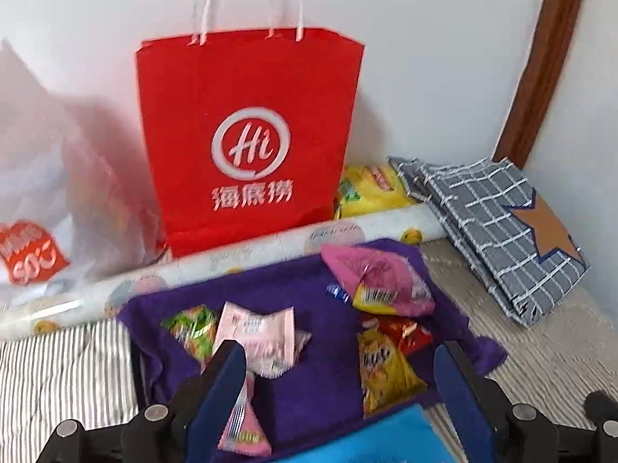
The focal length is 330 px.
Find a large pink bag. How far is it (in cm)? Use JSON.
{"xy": [384, 279], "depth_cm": 33.4}
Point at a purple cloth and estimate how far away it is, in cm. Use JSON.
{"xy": [312, 387], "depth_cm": 30.1}
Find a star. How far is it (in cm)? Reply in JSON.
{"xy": [548, 227], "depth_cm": 51.1}
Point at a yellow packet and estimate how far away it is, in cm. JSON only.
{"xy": [386, 374], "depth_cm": 27.6}
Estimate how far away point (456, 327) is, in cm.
33.6
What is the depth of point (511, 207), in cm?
53.4
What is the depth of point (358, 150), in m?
0.53
